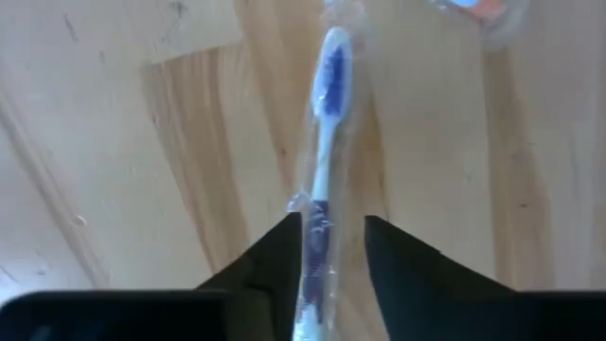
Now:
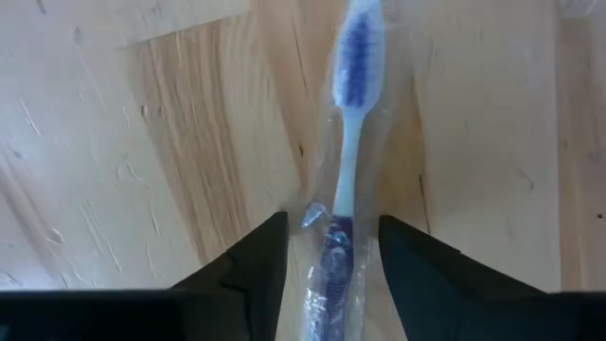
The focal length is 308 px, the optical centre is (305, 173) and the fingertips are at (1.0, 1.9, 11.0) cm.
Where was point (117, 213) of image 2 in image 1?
[132, 203]
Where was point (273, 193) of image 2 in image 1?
[260, 187]
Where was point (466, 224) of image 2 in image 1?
[416, 210]
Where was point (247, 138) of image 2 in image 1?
[240, 142]
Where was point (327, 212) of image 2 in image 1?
[309, 200]
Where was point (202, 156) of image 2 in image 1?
[202, 157]
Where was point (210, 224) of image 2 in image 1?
[209, 213]
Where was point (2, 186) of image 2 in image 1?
[35, 179]
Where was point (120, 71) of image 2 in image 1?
[136, 87]
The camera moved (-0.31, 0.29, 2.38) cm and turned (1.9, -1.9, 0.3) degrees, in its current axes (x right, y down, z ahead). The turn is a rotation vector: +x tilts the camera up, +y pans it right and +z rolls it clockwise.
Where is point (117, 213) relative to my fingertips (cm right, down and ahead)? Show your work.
Same point in image 1: (132, 203)
Lens distortion: small
Without the rotation = (132, 203) rotated by (-1.9, 1.9, -0.3) degrees = (145, 214)
Parallax in x = 145 - 117 = 28 px
Pixels from centre = 145 - 305 = -160 px
Depth = (focal length * move right - pixels from centre * move ahead) / parallax = (308 * (-0.31) - (-160) * 2.38) / 28 = (-95.48 - (-380.8)) / 28 = 285.32 / 28 = 10.2 cm
Right of the camera = (x - centre x) * depth / focal length = (117 - 305) * 10.2 / 308 = -6.2 cm
Down from the camera = (y - centre y) * depth / focal length = (213 - 173) * 10.2 / 308 = 1.3 cm
Offset = (right, down, depth) - fingertips = (-6.2, 1.3, 10.2) - (1.0, 1.9, 11.0) = (-7.2, -0.6, -0.8) cm
Would the fingertips close on that exact spot? no
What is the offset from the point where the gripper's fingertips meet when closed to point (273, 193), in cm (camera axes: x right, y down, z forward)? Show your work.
Same point in image 1: (260, 187)
Lens distortion: small
Without the rotation = (260, 187) rotated by (-1.9, 1.9, -0.3) degrees = (270, 197)
Parallax in y = 197 - 193 = 4 px, too small to triangulate
Depth by eye ~ 10.4 cm
Right of the camera = (x - centre x) * depth / focal length = (273 - 305) * 10.4 / 308 = -1.1 cm
Down from the camera = (y - centre y) * depth / focal length = (193 - 173) * 10.4 / 308 = 0.7 cm
Offset = (right, down, depth) - fingertips = (-1.1, 0.7, 10.4) - (1.0, 1.9, 11.0) = (-2.1, -1.2, -0.6) cm
Would the fingertips close on that exact spot? maybe
